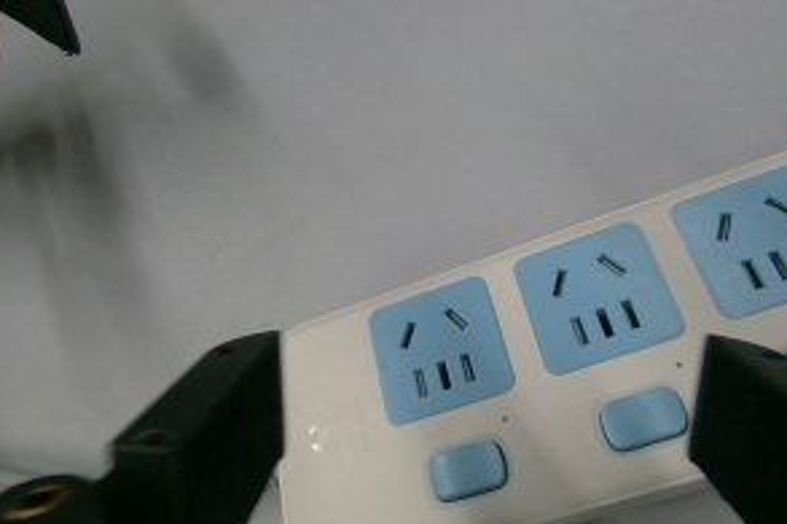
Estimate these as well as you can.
### Sliding the power strip at [613, 334] away from the blue switch at [466, 471]? Push it right or left, as the camera sees it?
[A] left
[B] right
B

### To slide the power strip at [613, 334] away from the blue switch at [466, 471], which way do I push it, right or left, from the camera's view?
[A] left
[B] right
B

